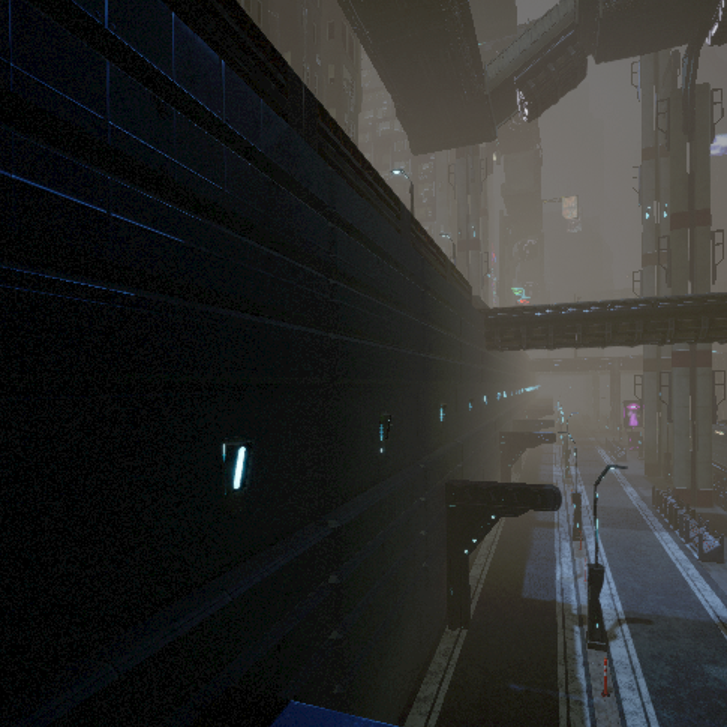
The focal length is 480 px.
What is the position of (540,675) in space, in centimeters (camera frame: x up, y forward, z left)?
(-882, 1291, -499)

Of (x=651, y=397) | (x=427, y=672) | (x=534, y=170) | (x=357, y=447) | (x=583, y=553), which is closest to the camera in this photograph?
(x=357, y=447)

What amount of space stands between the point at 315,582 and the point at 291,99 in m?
7.53

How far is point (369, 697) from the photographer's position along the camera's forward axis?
949cm

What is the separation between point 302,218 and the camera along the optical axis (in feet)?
23.4

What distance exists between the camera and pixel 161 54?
15.4 ft

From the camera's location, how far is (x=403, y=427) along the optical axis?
12.3 m

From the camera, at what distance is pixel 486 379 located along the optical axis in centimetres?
2641

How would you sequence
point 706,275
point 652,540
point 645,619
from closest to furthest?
1. point 645,619
2. point 652,540
3. point 706,275

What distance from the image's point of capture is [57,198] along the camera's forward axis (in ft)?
12.0

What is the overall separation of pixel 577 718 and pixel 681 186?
32476 mm

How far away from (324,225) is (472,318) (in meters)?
15.5

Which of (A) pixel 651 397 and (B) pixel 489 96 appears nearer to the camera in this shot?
(B) pixel 489 96

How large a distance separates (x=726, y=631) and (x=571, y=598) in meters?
4.75

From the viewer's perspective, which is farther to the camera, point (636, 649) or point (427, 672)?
point (636, 649)

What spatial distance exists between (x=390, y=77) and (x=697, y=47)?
722 inches

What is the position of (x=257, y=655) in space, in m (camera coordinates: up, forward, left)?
(-3.59, 5.69, 1.30)

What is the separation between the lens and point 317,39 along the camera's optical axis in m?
30.9

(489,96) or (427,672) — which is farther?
(489,96)

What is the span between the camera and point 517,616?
16307mm

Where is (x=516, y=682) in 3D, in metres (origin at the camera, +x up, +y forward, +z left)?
(-8.81, 12.59, -4.21)

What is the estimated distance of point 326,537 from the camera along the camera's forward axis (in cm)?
747

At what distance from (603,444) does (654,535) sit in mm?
41221
